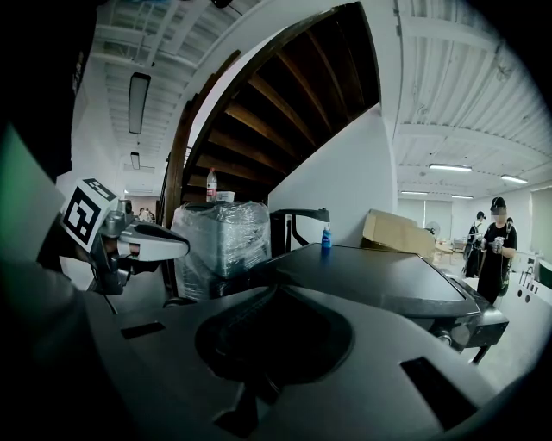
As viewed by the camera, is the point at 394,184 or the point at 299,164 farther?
the point at 299,164

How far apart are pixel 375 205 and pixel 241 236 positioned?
1.49m

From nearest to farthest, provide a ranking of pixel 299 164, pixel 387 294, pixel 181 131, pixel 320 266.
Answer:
pixel 387 294
pixel 320 266
pixel 181 131
pixel 299 164

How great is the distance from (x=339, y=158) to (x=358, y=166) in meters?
0.25

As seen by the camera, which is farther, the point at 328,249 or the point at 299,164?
the point at 299,164

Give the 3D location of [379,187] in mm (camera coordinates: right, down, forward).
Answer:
(1165, -399, 1267)

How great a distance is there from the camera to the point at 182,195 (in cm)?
128.7

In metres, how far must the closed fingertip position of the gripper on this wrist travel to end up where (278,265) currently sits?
0.33

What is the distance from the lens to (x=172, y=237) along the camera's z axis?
0.20 metres

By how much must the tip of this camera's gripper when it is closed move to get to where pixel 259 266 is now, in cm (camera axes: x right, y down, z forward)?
(-5.7, 9.2, 30.0)

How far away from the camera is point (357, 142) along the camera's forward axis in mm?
1331

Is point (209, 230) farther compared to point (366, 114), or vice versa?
point (366, 114)

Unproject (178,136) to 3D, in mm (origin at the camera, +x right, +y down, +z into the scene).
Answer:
(-1108, -947, 1084)

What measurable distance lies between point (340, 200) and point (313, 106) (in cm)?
108.4

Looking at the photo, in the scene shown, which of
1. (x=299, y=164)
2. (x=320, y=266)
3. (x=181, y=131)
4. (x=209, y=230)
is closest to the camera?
(x=320, y=266)

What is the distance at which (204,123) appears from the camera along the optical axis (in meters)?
0.83

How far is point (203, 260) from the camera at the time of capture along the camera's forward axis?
24.57 inches

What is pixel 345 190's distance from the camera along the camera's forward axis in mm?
1469

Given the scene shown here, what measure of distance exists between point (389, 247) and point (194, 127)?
6.908 ft

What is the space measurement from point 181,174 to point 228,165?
0.52m

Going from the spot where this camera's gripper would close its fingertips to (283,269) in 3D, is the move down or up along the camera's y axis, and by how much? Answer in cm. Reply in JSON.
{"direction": "down", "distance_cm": 9.4}

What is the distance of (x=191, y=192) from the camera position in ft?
4.63

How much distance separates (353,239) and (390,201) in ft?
2.08

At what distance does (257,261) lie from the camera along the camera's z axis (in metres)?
0.81

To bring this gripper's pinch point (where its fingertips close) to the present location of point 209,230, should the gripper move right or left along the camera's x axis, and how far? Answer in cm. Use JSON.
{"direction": "left", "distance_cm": 34.6}

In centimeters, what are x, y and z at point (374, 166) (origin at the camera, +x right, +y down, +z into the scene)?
(112.6, -65.1, 127.1)

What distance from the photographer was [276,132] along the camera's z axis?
123.1 centimetres
